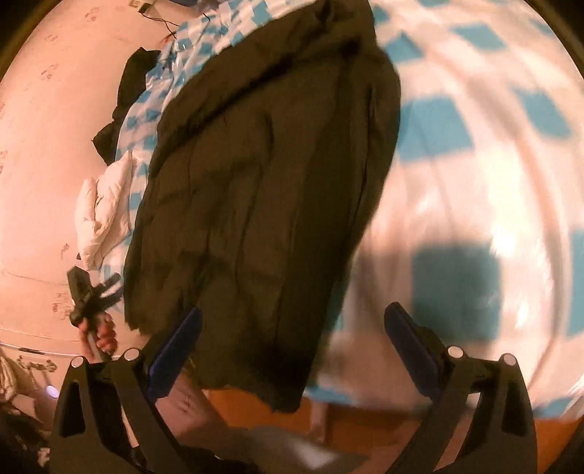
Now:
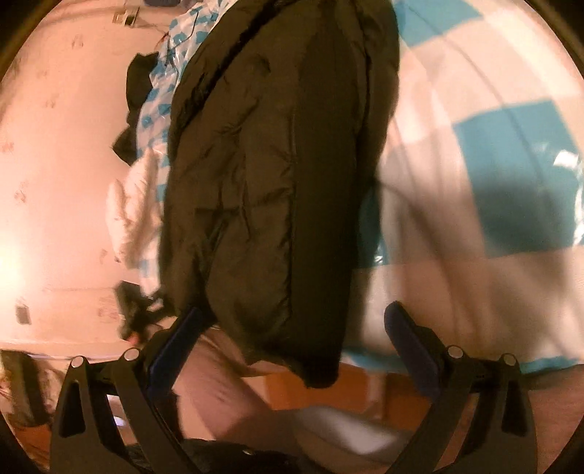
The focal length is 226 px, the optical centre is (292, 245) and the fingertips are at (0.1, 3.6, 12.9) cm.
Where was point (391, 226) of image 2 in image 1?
[350, 306]
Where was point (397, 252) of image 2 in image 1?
[352, 322]
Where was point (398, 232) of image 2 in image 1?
[355, 310]
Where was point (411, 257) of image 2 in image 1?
[362, 328]
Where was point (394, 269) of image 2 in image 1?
[348, 335]
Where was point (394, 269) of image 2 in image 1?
[349, 336]
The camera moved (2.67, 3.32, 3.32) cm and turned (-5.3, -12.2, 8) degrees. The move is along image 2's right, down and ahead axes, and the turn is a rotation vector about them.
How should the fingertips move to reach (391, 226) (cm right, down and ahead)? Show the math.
Same point in image 1: (350, 306)
Lens distortion: too large to triangulate
Depth ≈ 13.0 cm
Right of the camera ≈ 6.1 cm
Down from the camera ≈ -1.2 cm
From the fingertips = (right, down, depth) − fingertips = (6.1, -1.2, 13.0) − (0.1, 3.6, 12.9) = (6.0, -4.8, 0.1) cm
Between the fingers? no
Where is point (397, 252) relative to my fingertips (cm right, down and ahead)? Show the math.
Same point in image 1: (352, 322)
Lens distortion: too large to triangulate
Depth ≈ 12.8 cm
Right of the camera ≈ 6.4 cm
Down from the camera ≈ 0.5 cm
From the fingertips = (right, down, depth) − fingertips = (6.4, 0.5, 12.8) − (0.1, 3.6, 12.9) = (6.3, -3.1, -0.1) cm
Between the fingers? no
